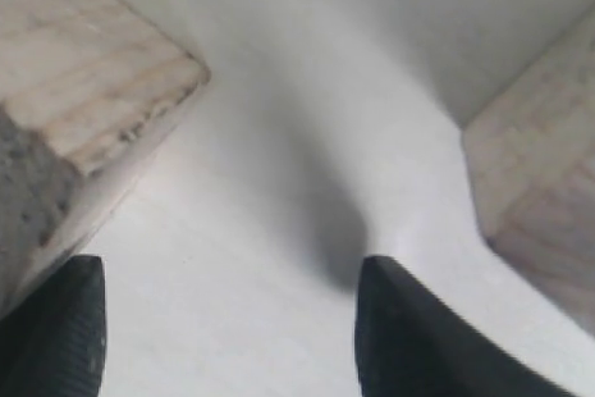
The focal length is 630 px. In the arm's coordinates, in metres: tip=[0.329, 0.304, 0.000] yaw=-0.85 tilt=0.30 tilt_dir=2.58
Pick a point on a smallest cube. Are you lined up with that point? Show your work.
Smallest cube: pixel (571, 165)
Where the gripper would land: (247, 245)
Offset right in the picture: about 0.047 m
Offset up in the picture: about 0.046 m
Picture right, in the arm's axes = (cos(yaw), sin(yaw)) = (cos(-0.85), sin(-0.85)) = (0.660, -0.751)
Picture up, in the arm's axes = (-sin(yaw), cos(yaw)) = (0.751, 0.660)
Move = offset right * picture right + offset up * picture up = 0.047 * (0.660, -0.751) + 0.046 * (0.751, 0.660) = (0.066, -0.005) m
Goal = tip + move = (0.329, 0.304) + (0.066, -0.005) = (0.395, 0.299) m
Length of the move = sqrt(0.066^2 + (-0.005)^2) = 0.066 m
Lined up (within 0.02 m)? 0.066 >= 0.02, so no
